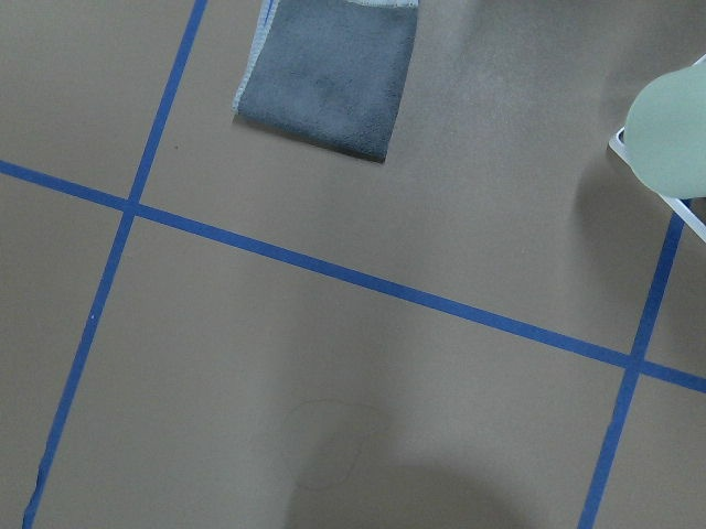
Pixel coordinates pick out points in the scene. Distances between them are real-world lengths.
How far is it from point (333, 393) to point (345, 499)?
7.8cm

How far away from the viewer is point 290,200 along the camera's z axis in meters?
0.396

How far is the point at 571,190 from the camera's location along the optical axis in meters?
0.373

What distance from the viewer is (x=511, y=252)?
0.375 metres

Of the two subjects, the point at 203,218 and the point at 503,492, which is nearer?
the point at 503,492

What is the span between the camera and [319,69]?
390mm

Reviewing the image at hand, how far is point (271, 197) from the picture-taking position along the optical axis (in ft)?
1.305

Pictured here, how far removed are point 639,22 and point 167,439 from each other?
47.5 centimetres

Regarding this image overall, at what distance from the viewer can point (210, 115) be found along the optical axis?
407 millimetres

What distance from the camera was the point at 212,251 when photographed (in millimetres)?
400

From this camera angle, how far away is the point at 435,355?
377 millimetres

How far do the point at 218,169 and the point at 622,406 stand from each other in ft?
1.141

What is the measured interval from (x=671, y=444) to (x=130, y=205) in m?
0.441

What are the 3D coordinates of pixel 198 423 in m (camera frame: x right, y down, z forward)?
(-0.121, 0.124, 0.393)

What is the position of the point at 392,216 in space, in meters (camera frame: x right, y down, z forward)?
(0.029, -0.035, 0.387)

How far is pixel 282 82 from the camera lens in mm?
391

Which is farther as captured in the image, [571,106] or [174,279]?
[174,279]

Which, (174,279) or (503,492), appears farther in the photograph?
(174,279)

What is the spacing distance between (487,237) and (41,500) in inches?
15.97

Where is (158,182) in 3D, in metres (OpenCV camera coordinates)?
(-0.157, -0.065, 0.409)

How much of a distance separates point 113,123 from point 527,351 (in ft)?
1.218
